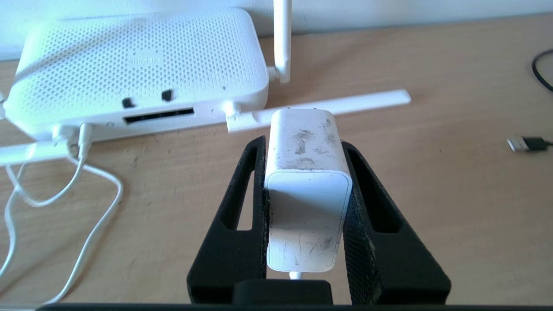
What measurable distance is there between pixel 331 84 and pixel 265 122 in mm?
116

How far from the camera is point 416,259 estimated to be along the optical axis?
7.1 centimetres

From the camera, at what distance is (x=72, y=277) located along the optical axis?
20.9 centimetres

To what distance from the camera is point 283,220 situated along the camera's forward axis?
103mm

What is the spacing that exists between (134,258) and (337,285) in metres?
0.158

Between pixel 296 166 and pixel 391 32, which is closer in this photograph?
pixel 296 166

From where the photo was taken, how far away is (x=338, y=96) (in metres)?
0.338

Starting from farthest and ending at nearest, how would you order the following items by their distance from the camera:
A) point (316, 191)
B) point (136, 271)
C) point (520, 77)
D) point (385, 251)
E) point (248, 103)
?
point (520, 77)
point (248, 103)
point (136, 271)
point (316, 191)
point (385, 251)

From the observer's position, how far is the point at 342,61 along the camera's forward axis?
1.205 feet

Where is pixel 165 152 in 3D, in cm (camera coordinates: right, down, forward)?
(-10.8, -0.8, 27.4)

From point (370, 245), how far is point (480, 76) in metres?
0.393

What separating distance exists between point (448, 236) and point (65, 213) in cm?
32.7

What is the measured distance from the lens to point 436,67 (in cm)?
36.7

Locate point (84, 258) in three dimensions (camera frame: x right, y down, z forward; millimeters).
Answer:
(-150, 77, 219)

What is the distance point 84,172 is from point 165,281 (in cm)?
13.2

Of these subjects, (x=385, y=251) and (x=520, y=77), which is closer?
(x=385, y=251)

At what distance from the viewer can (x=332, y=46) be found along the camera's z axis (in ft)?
1.245

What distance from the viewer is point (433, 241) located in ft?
0.774

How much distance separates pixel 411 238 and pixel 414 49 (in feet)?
1.261

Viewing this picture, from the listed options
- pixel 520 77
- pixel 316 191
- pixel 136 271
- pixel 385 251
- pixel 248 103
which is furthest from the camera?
pixel 520 77

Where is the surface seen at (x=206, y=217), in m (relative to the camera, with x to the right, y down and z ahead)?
(-0.060, 0.049, 0.240)

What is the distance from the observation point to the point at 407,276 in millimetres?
67

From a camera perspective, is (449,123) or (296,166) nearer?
(296,166)
